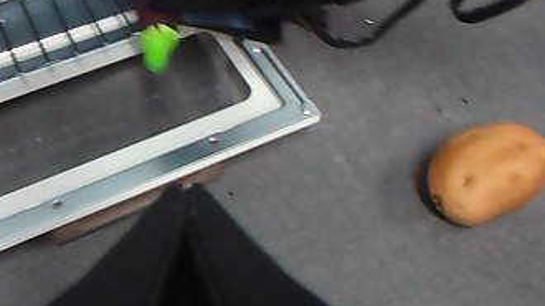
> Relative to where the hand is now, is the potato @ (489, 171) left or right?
I'm going with right.
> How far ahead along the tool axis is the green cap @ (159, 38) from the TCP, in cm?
That'd be 42.5 centimetres.
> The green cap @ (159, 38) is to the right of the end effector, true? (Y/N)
N
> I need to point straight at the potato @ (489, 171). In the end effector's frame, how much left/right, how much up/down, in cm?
The alignment correction needed for the potato @ (489, 171) in the end effector's frame is 20.7 centimetres right and 18.2 centimetres down.
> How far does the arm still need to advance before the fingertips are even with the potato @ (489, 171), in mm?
Still 351 millimetres.
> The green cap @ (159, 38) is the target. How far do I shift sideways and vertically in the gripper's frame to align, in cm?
Move the gripper 2.0 centimetres left and 11.2 centimetres down.
